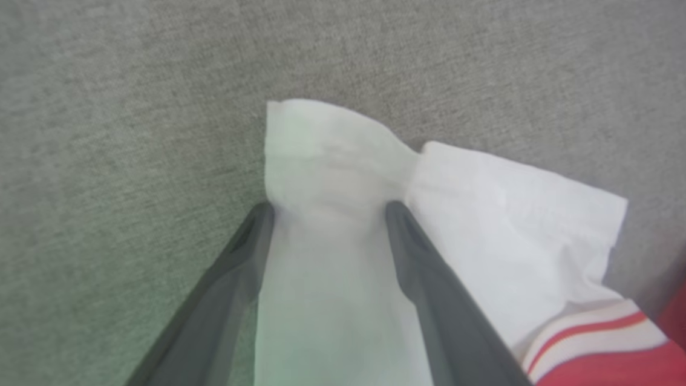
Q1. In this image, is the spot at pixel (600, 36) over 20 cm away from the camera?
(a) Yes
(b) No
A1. (b)

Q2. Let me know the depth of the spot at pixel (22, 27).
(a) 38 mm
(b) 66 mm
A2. (b)

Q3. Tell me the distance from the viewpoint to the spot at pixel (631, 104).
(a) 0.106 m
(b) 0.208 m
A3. (a)

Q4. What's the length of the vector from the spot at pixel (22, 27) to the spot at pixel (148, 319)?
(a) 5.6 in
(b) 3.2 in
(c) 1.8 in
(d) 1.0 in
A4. (b)

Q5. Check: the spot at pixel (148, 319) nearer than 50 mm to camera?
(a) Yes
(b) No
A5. (b)

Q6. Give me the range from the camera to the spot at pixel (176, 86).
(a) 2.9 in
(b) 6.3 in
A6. (a)

